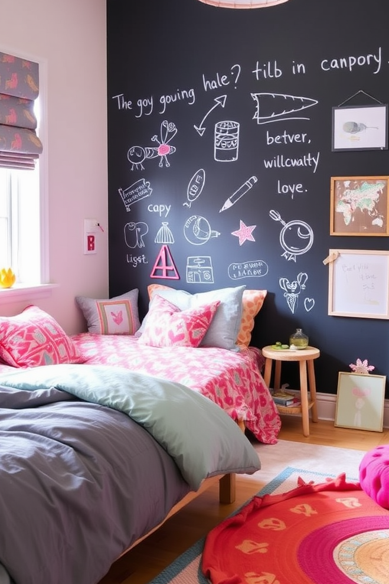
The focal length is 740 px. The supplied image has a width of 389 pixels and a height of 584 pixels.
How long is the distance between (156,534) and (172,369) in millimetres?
1095

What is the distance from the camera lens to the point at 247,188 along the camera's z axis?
4.72 meters

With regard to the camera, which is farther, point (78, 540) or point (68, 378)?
point (68, 378)

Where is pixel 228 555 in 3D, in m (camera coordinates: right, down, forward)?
(0.13, 0.98, 2.72)

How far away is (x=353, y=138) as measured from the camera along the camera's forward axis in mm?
4399

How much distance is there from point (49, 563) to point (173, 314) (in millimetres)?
2654

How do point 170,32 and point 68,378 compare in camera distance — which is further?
point 170,32

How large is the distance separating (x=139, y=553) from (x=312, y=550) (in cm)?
66

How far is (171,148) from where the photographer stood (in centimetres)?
493

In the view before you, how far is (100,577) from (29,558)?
35 centimetres

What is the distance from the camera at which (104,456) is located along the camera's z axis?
7.67 feet

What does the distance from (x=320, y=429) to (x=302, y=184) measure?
151cm

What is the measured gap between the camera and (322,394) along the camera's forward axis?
460cm

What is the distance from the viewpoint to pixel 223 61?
473cm

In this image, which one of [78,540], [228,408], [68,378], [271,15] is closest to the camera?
[78,540]

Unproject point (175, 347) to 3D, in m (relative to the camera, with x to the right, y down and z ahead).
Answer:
(-0.11, 0.33, 4.37)

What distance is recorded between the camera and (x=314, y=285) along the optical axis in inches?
180

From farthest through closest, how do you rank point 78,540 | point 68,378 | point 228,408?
1. point 228,408
2. point 68,378
3. point 78,540

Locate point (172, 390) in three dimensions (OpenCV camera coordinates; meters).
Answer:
(-0.09, 0.38, 2.88)

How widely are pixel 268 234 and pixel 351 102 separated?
3.10ft

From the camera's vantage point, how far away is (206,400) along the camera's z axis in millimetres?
3039

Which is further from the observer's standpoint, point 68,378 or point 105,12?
point 105,12

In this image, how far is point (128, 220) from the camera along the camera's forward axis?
5.13m
